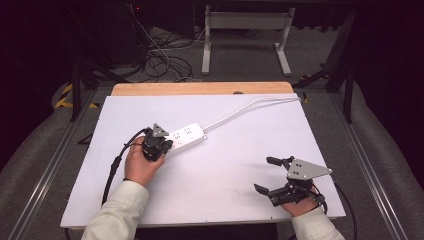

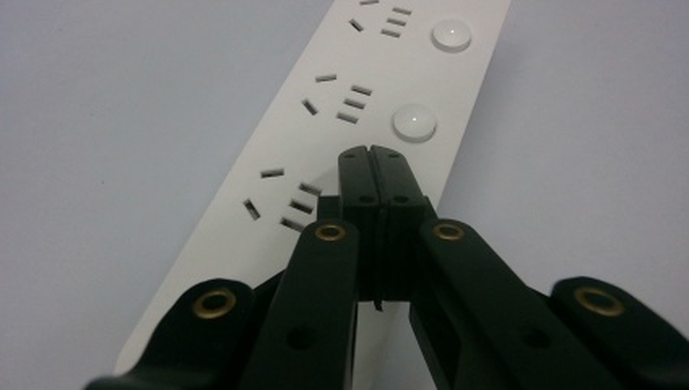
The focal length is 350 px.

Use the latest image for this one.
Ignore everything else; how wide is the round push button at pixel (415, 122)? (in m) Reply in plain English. My estimate is 0.015m.
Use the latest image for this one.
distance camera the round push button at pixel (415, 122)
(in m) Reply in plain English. 0.123m.
